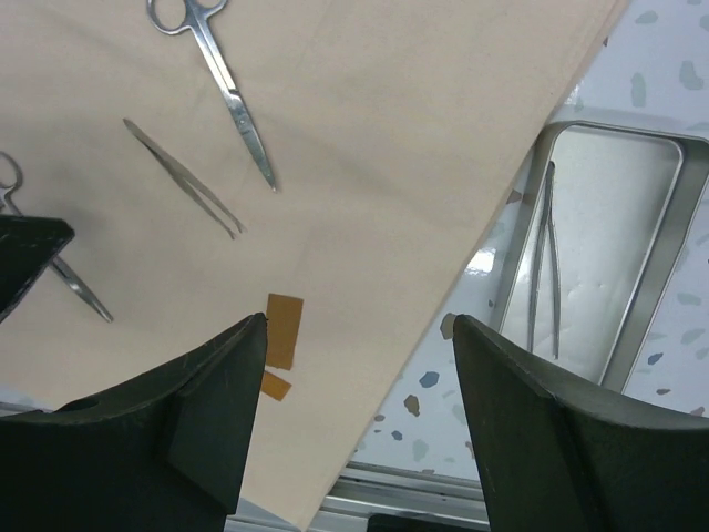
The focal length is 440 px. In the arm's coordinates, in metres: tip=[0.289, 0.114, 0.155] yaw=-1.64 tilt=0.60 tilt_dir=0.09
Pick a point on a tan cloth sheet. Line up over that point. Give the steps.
Tan cloth sheet: pixel (400, 111)
Where the gripper would land: (385, 237)
Gap right in the picture ≈ 0.008 m
Gap up in the picture ≈ 0.078 m
Picture right, in the arm's axes = (cos(yaw), sin(yaw)) = (cos(-1.64), sin(-1.64)) = (-0.069, -0.998)
Picture up, in the arm's axes = (-sin(yaw), cos(yaw)) = (0.998, -0.069)
Move = gap right * picture right + gap up * picture up = 0.008 * (-0.069, -0.998) + 0.078 * (0.998, -0.069) = (0.077, -0.013) m
Target = tip + move = (0.289, 0.114) + (0.077, -0.013) = (0.366, 0.101) m
Distance to move = sqrt(0.077^2 + (-0.013)^2) = 0.078 m
Lined up before moving (within 0.02 m)? 0.078 >= 0.02, so no
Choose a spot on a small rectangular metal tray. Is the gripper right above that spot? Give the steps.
Small rectangular metal tray: pixel (626, 185)
Where the gripper would land: (385, 237)
Gap right in the picture ≈ 0.147 m
Gap up in the picture ≈ 0.036 m
Picture right, in the arm's axes = (cos(yaw), sin(yaw)) = (cos(-1.64), sin(-1.64)) = (-0.069, -0.998)
Picture up, in the arm's axes = (-sin(yaw), cos(yaw)) = (0.998, -0.069)
Move = gap right * picture right + gap up * picture up = 0.147 * (-0.069, -0.998) + 0.036 * (0.998, -0.069) = (0.026, -0.149) m
Target = tip + move = (0.289, 0.114) + (0.026, -0.149) = (0.315, -0.035) m
Distance to move = sqrt(0.026^2 + (-0.149)^2) = 0.151 m
Lined up (within 0.02 m)? 0.151 >= 0.02, so no
